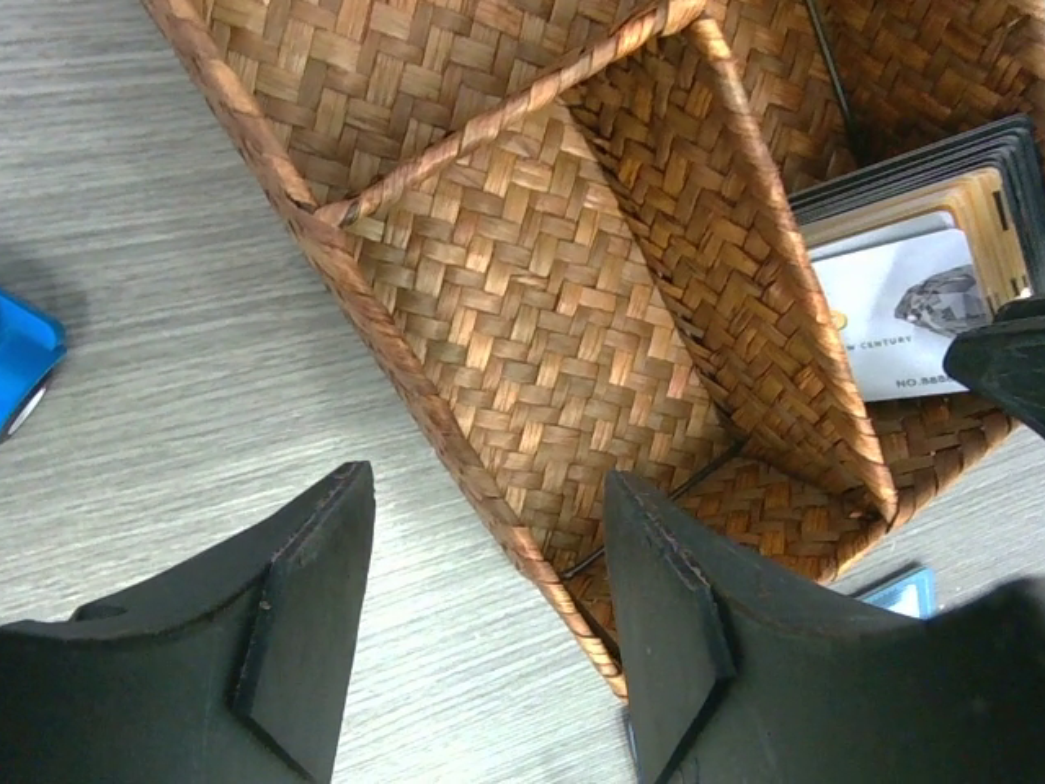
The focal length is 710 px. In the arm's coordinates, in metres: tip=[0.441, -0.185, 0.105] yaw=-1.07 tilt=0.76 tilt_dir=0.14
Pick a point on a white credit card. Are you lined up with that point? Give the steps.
White credit card: pixel (898, 286)
Going straight down, the gripper lands at: (405, 410)
Gap right in the image ≈ 0.133 m
Gap up in the image ≈ 0.039 m
Image right, in the arm's axes = (cos(yaw), sin(yaw)) = (cos(-1.07), sin(-1.07)) = (0.480, -0.877)
Image up, in the arm's axes = (-sin(yaw), cos(yaw)) = (0.877, 0.480)
Move = gap right × image right + gap up × image up = 0.133 × (0.480, -0.877) + 0.039 × (0.877, 0.480) = (0.098, -0.098) m
Goal = tip + move = (0.441, -0.185) + (0.098, -0.098) = (0.539, -0.283) m
Length of the move = √(0.098² + (-0.098)²) = 0.139 m
Lined up (within 0.02 m)? 0.139 ≥ 0.02, so no
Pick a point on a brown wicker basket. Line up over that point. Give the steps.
Brown wicker basket: pixel (529, 162)
Going straight down, the gripper lands at: (405, 410)
Gap right in the image ≈ 0.041 m
Gap up in the image ≈ 0.078 m
Image right, in the arm's axes = (cos(yaw), sin(yaw)) = (cos(-1.07), sin(-1.07)) = (0.480, -0.877)
Image up, in the arm's axes = (-sin(yaw), cos(yaw)) = (0.877, 0.480)
Move = gap right × image right + gap up × image up = 0.041 × (0.480, -0.877) + 0.078 × (0.877, 0.480) = (0.088, 0.001) m
Goal = tip + move = (0.441, -0.185) + (0.088, 0.001) = (0.529, -0.184) m
Length of the move = √(0.088² + 0.001²) = 0.088 m
Lined up already (within 0.02 m)? 0.088 ≥ 0.02, so no
